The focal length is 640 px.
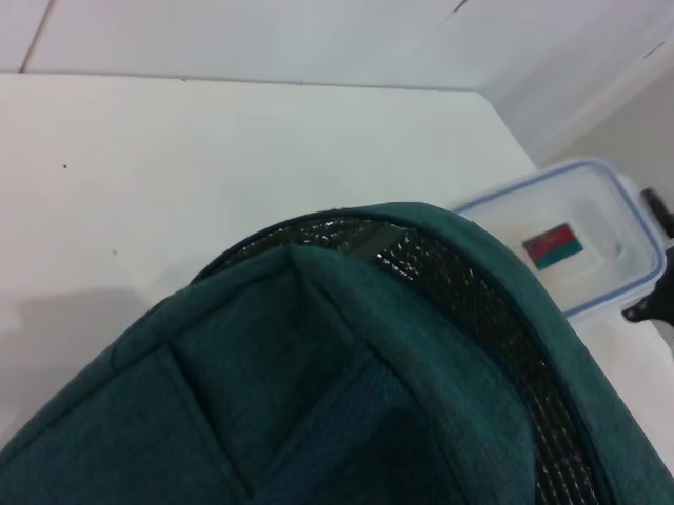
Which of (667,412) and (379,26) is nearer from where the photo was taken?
(379,26)

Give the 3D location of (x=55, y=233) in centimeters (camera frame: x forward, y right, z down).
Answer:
(34.0, -14.4, -1.2)

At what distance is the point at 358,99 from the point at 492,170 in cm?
20.0

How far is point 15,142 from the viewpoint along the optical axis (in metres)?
0.354

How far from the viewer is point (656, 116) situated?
52.41 inches

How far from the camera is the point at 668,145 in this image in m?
1.335

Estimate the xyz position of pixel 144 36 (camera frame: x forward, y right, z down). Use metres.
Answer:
(0.408, -0.117, -0.138)

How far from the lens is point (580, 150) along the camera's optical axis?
142.8 centimetres

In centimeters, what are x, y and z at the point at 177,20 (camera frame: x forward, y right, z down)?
(41.0, -9.7, -14.9)

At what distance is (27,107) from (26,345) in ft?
0.493

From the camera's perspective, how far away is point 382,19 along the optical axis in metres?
0.536

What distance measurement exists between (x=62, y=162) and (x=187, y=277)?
9.5 cm

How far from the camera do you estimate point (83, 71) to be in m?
0.410

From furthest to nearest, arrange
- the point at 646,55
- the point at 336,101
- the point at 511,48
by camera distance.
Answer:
the point at 646,55 > the point at 511,48 > the point at 336,101

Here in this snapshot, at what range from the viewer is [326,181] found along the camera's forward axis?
1.717 feet

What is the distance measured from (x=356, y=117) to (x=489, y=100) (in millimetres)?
339

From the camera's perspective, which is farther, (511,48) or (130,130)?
(511,48)

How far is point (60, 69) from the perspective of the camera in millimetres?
398

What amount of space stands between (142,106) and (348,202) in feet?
0.584

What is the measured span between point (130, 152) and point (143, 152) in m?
0.010

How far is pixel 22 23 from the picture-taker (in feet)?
1.144

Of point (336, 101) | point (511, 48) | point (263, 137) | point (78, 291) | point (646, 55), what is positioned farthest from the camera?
point (646, 55)

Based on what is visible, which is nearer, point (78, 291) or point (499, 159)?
point (78, 291)
